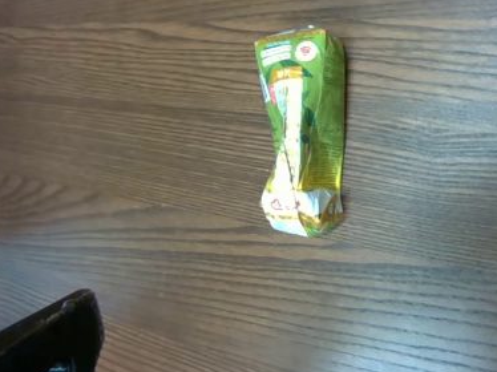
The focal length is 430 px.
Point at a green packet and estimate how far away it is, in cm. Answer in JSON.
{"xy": [300, 53], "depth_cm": 28.1}
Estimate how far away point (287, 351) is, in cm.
34.3
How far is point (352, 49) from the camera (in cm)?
31.2
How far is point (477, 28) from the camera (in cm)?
27.7
